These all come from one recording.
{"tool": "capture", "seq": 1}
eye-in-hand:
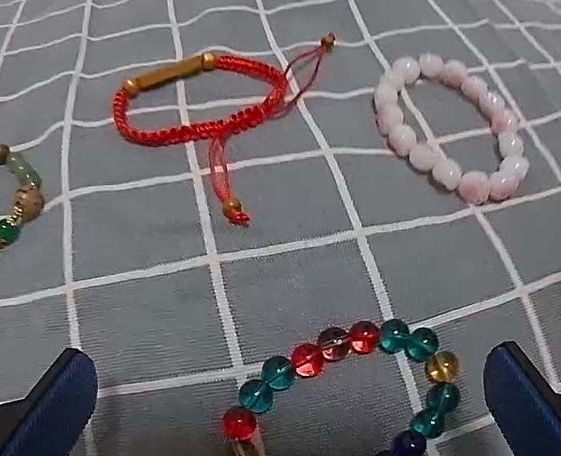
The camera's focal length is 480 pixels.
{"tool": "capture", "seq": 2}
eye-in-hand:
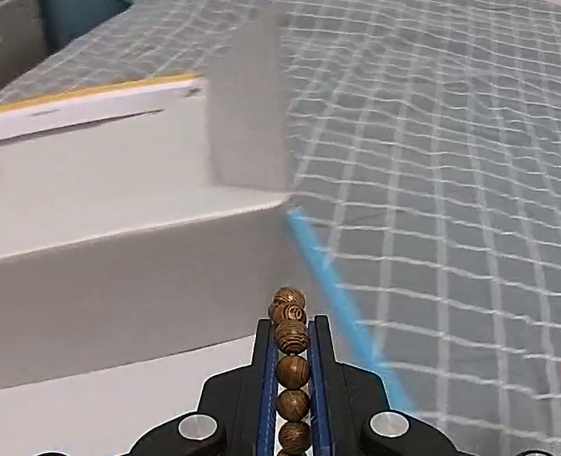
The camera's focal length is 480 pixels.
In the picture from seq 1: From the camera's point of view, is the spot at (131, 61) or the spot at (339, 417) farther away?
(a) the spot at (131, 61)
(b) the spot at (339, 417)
(a)
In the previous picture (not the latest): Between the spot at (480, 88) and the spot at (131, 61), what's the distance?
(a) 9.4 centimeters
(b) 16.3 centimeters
(b)
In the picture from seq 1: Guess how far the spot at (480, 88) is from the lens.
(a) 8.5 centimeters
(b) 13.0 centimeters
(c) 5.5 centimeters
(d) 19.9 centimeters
(d)
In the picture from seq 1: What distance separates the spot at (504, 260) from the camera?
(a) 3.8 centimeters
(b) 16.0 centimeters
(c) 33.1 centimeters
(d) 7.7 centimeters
(b)
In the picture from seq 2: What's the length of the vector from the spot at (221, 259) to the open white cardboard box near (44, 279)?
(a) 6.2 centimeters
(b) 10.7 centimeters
(b)
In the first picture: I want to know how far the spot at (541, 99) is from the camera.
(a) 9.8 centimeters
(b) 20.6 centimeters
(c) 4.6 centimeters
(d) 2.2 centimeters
(b)
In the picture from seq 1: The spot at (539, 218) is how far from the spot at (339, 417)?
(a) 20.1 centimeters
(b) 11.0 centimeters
(b)
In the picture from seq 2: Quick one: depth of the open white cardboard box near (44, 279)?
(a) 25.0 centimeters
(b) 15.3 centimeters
(a)
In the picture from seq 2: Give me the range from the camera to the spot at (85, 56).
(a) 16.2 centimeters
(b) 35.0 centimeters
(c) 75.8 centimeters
(c)
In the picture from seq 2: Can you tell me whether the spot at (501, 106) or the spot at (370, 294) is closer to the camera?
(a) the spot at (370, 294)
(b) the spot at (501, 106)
(a)
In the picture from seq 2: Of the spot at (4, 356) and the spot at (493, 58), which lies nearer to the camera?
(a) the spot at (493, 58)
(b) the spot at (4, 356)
(b)
